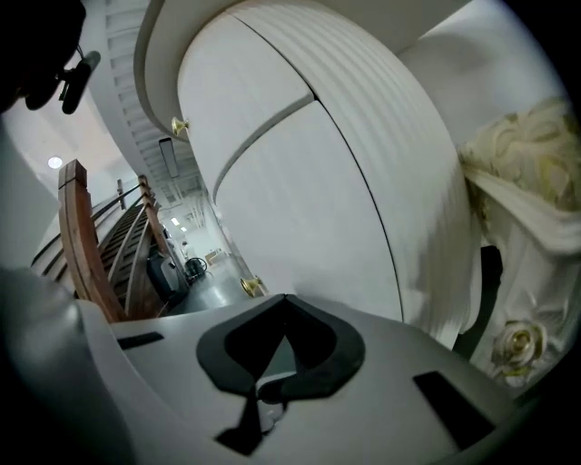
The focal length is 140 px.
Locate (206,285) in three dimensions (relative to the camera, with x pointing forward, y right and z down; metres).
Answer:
(1.828, -1.263, 0.876)

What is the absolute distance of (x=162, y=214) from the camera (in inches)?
140.07

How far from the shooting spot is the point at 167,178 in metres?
2.764

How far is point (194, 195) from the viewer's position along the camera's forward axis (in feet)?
13.333

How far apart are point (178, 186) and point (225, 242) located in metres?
2.249

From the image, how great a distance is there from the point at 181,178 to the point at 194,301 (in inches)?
127.08

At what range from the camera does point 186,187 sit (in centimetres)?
363.6

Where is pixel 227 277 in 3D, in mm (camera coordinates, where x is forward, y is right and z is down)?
(1785, -871, 694)

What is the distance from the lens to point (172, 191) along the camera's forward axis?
332.5 cm

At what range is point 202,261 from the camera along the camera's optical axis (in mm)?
3615

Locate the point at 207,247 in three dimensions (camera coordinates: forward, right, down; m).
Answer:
(4.210, -2.751, 0.642)

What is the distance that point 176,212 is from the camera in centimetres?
386.0

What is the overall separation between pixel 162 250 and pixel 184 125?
115.31 inches

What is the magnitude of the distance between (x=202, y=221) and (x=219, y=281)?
354.0 centimetres

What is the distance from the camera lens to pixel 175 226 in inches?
148.64

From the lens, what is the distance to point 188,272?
281.7cm
